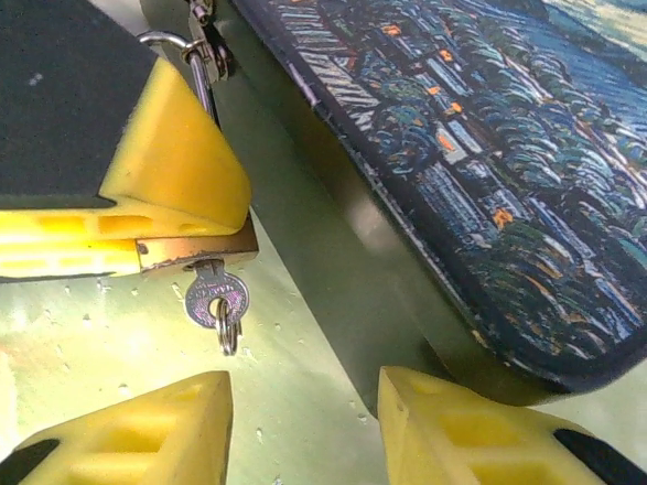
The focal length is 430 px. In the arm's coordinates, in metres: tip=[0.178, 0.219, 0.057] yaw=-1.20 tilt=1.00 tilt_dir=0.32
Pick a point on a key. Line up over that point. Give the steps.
Key: at (215, 294)
Where the gripper would land: (294, 420)
Error right in the picture ≈ -0.021 m
Error up in the picture ≈ 0.023 m
Picture right, in the arm's axes = (cos(yaw), sin(yaw)) = (cos(-1.20), sin(-1.20)) = (0.362, -0.932)
Picture up, in the arm's axes = (-sin(yaw), cos(yaw)) = (0.932, 0.362)
Move = error right × picture right + error up × picture up = -0.021 × (0.362, -0.932) + 0.023 × (0.932, 0.362) = (0.014, 0.028) m
New position = tip + move = (0.178, 0.219) + (0.014, 0.028) = (0.192, 0.247) m
Distance to move = √(0.014² + 0.028²) = 0.031 m
Already lined up (within 0.02 m)? 0.031 ≥ 0.02, so no
